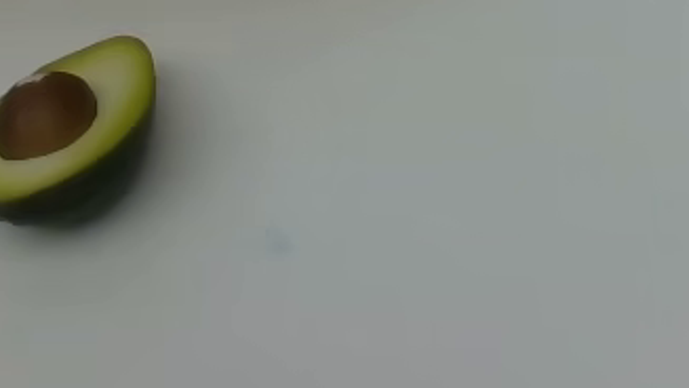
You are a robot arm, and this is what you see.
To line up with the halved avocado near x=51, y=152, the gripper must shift left.
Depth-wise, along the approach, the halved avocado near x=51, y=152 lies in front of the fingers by 0.287 meters.
